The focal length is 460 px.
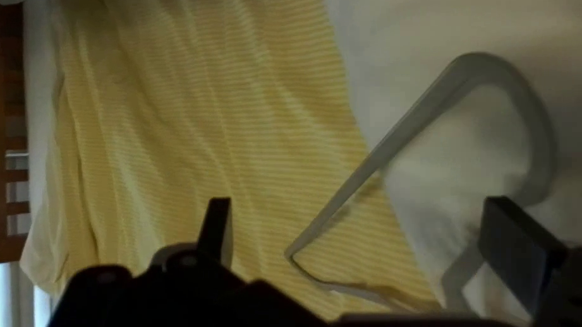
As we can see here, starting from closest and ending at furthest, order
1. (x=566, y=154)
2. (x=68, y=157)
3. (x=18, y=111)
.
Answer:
(x=566, y=154)
(x=68, y=157)
(x=18, y=111)

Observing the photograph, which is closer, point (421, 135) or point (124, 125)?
point (421, 135)

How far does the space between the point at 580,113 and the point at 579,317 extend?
148 mm

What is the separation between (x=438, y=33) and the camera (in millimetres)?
251

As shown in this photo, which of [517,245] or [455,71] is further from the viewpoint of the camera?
[455,71]

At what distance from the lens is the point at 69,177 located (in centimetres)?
90.0

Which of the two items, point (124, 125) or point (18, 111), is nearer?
point (124, 125)

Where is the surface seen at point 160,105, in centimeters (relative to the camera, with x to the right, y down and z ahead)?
(-18.6, -8.3, 64.8)

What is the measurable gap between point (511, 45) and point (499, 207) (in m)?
0.109

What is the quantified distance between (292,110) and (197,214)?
0.222 m

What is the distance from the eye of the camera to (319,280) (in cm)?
45.2

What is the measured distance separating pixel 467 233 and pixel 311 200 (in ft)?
0.636

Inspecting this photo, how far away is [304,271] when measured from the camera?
0.464 metres

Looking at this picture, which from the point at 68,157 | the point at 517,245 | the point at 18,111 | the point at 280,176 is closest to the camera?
the point at 517,245

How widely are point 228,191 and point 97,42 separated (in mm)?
443

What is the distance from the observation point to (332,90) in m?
0.418

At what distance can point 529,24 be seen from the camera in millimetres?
219

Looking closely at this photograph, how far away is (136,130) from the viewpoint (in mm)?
694

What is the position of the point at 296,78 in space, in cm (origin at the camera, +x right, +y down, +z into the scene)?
(0.5, -8.2, 44.7)

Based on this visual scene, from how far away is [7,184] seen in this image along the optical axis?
1.150m

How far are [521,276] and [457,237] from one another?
14.7 cm

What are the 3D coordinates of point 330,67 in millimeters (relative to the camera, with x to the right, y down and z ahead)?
(35, -86, 417)

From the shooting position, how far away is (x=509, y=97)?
22.9 cm
